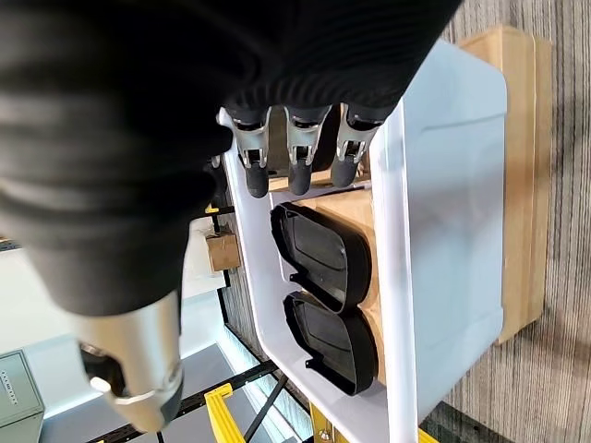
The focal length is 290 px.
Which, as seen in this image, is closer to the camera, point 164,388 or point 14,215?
point 14,215

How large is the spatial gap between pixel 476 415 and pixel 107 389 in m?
0.797

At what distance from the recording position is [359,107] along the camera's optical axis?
0.301 ft

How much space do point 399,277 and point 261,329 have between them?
40.6 centimetres

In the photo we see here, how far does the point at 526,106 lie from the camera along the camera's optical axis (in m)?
0.375

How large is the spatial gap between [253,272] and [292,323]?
0.391 feet

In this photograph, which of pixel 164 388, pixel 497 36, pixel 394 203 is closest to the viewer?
pixel 164 388

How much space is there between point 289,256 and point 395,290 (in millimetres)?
292

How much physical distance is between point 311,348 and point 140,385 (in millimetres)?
461

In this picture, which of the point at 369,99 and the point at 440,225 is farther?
the point at 440,225

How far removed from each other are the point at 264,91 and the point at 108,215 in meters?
0.046

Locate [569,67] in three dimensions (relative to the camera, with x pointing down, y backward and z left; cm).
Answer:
(-22.4, -38.0, -38.5)

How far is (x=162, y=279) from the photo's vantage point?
0.197ft

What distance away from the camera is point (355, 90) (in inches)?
3.05

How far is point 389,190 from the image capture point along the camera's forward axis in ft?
0.677

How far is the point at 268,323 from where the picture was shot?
57.8 centimetres

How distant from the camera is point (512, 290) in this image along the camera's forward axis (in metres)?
0.398

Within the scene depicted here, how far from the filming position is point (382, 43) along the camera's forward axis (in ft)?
0.202

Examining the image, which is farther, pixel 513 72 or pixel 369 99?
pixel 513 72

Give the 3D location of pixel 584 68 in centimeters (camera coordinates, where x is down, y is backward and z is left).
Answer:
(-21.7, -36.7, -39.4)

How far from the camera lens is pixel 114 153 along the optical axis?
4.6 cm

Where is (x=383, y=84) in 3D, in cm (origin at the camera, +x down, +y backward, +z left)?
(-3.9, -7.6, -2.6)

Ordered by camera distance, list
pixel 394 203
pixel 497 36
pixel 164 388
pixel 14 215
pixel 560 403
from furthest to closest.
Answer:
pixel 560 403 → pixel 497 36 → pixel 394 203 → pixel 164 388 → pixel 14 215
